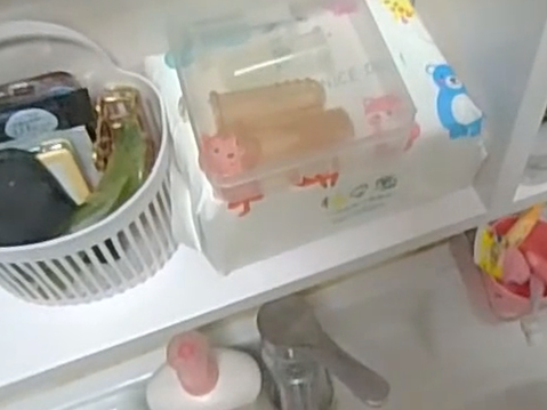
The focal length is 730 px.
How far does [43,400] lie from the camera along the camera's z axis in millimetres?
672

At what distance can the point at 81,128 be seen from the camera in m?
0.35

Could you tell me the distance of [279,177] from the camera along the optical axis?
0.34m

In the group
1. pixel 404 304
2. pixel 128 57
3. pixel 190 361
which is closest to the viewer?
pixel 128 57

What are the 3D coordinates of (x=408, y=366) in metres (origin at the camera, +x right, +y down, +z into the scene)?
(0.133, 0.157, 0.732)

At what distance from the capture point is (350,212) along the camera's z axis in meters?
0.39

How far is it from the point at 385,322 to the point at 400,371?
51 millimetres

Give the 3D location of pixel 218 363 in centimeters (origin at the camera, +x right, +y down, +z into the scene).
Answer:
(-4.5, 13.0, 61.8)

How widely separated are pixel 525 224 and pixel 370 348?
19.7 centimetres

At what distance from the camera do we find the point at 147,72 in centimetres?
38.8

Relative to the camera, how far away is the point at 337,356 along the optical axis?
538 millimetres

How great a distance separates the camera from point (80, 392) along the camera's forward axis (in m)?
0.68

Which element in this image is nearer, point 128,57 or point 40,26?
point 40,26

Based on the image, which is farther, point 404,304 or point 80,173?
point 404,304

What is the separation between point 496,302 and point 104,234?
409mm

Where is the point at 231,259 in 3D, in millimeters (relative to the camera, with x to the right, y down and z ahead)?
(-22, 28, 387)

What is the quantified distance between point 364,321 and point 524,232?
180mm

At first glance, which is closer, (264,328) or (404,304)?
(264,328)

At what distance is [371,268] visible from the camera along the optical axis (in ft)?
2.36

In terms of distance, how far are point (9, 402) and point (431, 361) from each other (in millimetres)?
390

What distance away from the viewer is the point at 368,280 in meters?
0.72

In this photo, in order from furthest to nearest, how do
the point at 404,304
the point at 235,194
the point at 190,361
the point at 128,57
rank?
the point at 404,304, the point at 190,361, the point at 128,57, the point at 235,194

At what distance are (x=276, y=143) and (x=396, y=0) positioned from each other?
11.0 centimetres
